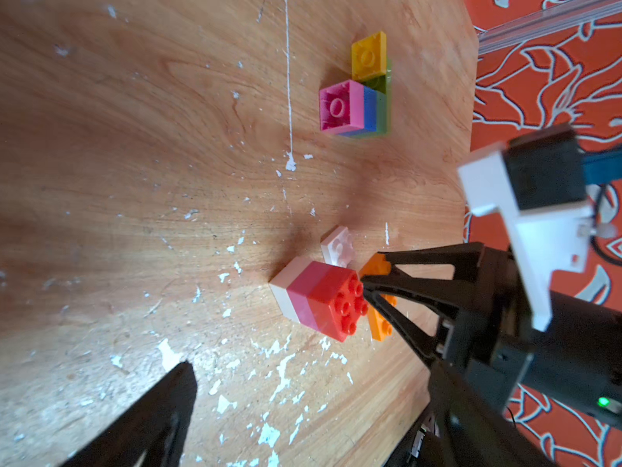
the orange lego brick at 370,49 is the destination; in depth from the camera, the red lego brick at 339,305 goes farther
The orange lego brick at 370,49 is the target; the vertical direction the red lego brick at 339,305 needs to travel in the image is up.
